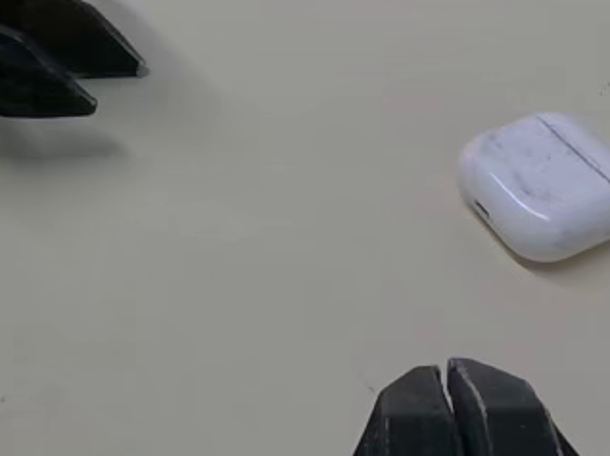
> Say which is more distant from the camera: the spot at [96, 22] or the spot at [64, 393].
spot at [96, 22]
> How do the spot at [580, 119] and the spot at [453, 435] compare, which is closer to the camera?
spot at [453, 435]
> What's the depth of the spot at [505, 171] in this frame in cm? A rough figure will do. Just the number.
23
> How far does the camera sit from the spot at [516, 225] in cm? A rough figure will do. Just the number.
23
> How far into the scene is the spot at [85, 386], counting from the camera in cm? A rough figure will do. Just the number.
23
